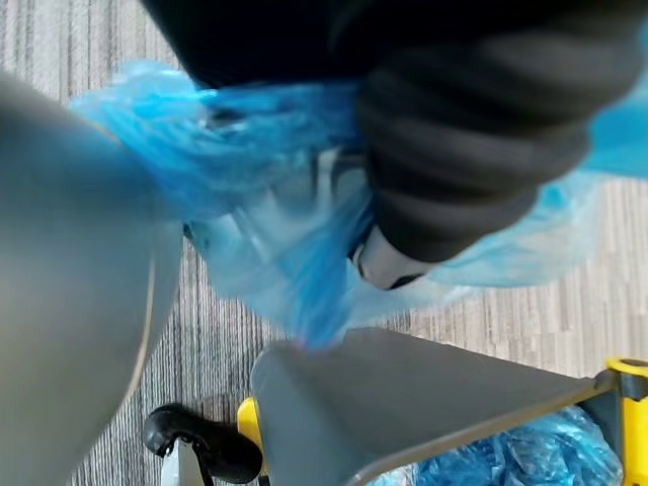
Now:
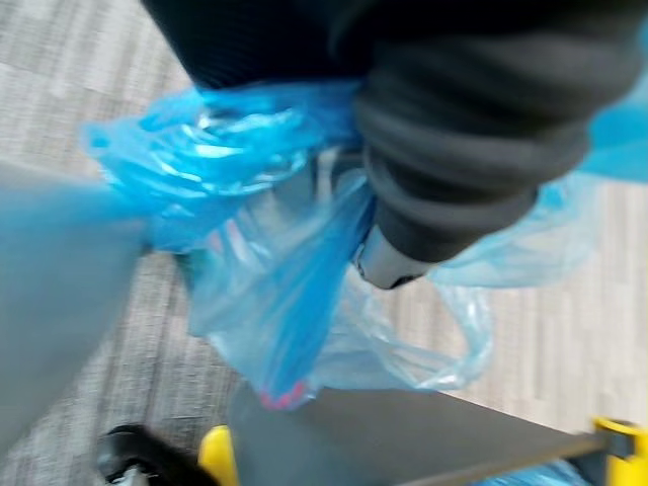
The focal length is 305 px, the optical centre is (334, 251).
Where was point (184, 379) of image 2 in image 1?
[208, 361]
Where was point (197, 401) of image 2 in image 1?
[224, 378]
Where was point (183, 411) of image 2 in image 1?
[213, 389]
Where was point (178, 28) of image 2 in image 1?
on the gripper
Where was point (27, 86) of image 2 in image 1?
out of view
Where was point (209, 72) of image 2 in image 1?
on the gripper
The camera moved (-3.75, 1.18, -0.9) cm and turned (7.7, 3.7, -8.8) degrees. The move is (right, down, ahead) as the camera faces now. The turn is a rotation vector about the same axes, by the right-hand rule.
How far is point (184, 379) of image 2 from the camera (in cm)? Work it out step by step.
In image 1: (208, 361)
Lens distortion: small
With the camera's turn undone = (208, 361) rotated by (-7.7, -3.7, 8.8) degrees = (156, 390)
Shift in x = 156 - 184 = -28 px
Pixels from centre = 156 - 334 = -178 px
Depth = (focal length · move right - pixels from centre · move ahead) / shift = (305 · (-3.75) - (-178) · (-0.9)) / (-28) = (-1143.75 - 160.2) / (-28) = -1303.95 / (-28) = 46.6 cm
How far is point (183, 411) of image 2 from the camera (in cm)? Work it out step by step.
In image 1: (213, 389)
Lens distortion: small
With the camera's turn undone = (213, 389) rotated by (-7.7, -3.7, 8.8) degrees = (155, 423)
Shift in x = 155 - 183 = -28 px
Pixels from centre = 155 - 334 = -179 px
Depth = (focal length · move right - pixels from centre · move ahead) / shift = (305 · (-3.75) - (-179) · (-0.9)) / (-28) = (-1143.75 - 161.1) / (-28) = -1304.85 / (-28) = 46.6 cm
